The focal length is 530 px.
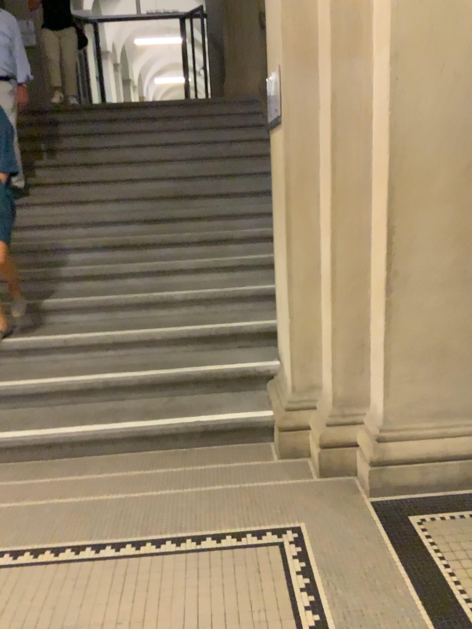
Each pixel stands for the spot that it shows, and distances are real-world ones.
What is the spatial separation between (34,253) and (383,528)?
10.3 feet

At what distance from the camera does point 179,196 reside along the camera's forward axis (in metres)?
4.52

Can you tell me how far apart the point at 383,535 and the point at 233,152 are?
3.80 m

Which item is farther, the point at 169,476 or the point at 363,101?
the point at 169,476

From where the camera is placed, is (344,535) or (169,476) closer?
(344,535)

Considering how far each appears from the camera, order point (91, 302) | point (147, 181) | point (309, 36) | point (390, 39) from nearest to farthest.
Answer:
point (390, 39) → point (309, 36) → point (91, 302) → point (147, 181)

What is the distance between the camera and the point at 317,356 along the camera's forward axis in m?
2.59

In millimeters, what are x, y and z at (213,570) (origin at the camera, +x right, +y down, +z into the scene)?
(-76, 950, 1916)

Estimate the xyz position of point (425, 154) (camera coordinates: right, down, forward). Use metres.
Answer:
(0.73, -0.58, 2.02)

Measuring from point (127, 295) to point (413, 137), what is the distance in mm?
2230

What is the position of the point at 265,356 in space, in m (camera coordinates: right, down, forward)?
(0.18, 0.29, 3.14)

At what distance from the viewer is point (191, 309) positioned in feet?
11.5

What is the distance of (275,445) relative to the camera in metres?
2.62

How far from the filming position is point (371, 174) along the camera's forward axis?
83.7 inches

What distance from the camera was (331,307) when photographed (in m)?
2.44

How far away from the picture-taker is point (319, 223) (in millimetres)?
2379

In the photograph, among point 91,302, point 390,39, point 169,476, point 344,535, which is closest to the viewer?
point 390,39

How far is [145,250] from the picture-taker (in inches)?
157

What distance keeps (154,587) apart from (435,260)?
161cm

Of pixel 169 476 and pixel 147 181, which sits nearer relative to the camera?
pixel 169 476

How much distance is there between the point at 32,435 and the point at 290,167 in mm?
1886

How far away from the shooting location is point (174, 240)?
4059 mm

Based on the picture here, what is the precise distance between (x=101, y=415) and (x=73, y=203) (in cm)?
234
